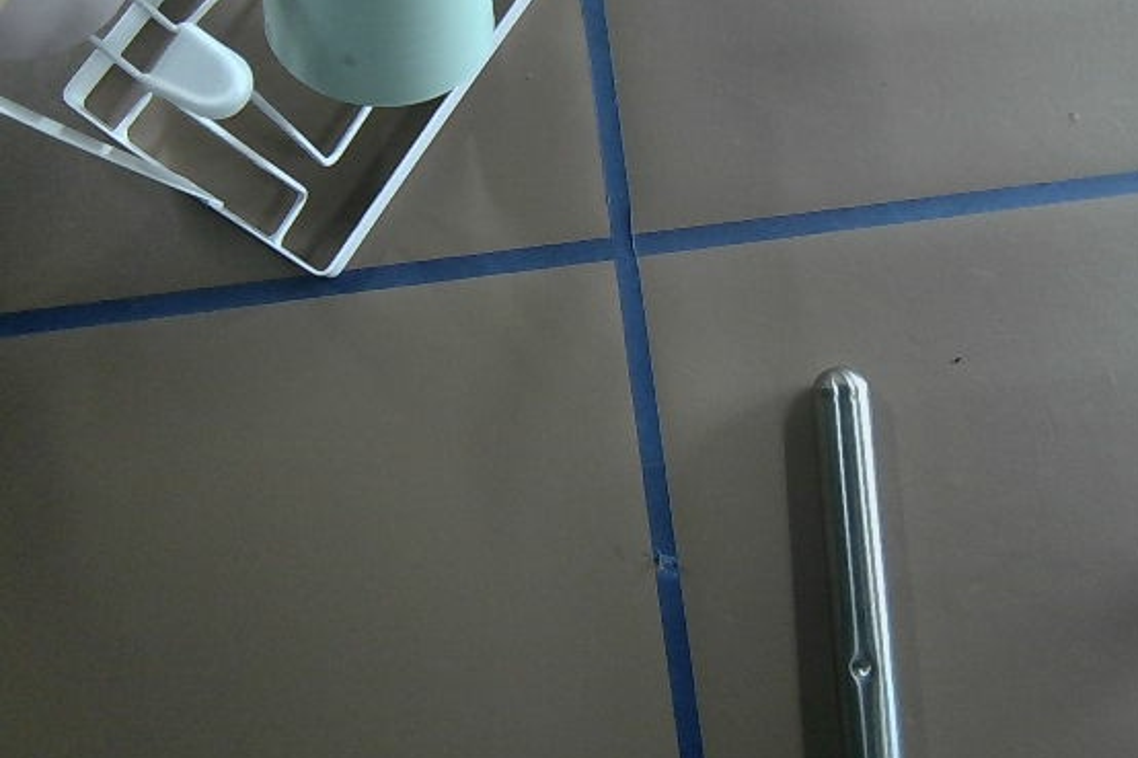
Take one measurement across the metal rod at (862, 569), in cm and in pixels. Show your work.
True size ≈ 2.0 cm
Opposite edges: (833, 572), (884, 567)
Size in the image = √((884 - 833)² + (572 - 567)²) = 51 px
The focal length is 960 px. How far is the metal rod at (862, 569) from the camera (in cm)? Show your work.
Depth = focal length · true size / size in the image = 960 · 2.0 / 51 = 37.6 cm
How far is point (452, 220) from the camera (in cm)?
40.4
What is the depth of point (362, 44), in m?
0.291
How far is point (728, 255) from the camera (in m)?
0.409
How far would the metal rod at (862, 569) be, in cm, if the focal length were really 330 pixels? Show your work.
Depth = focal length · true size / size in the image = 330 · 2.0 / 51 = 12.9 cm
